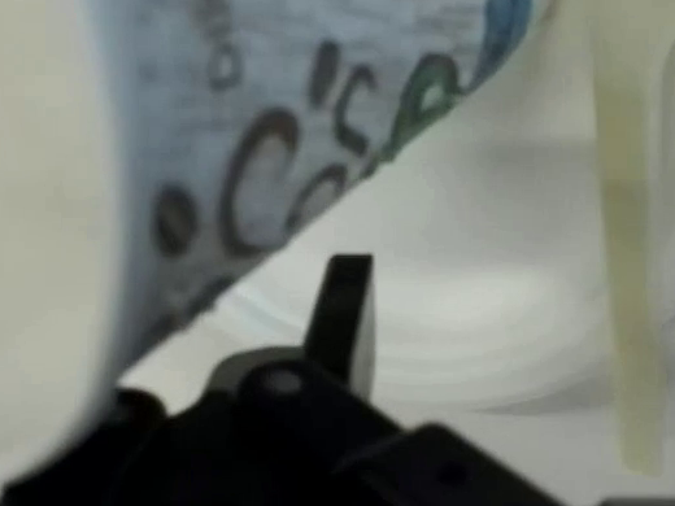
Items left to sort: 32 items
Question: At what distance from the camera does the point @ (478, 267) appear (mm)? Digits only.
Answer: 202

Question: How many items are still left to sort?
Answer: 32 items.

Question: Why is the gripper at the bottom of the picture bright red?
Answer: The gripper at the bottom is actually black, not red.

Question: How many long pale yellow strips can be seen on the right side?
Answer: Just one.

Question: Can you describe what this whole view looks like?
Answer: It is a blurry close-up with dark gripper parts at the bottom and a pale, rounded white surface behind them. A bluish-grey surface with dark and green letter-like markings hangs across the upper left. On the right there is a long, pale yellow strip.

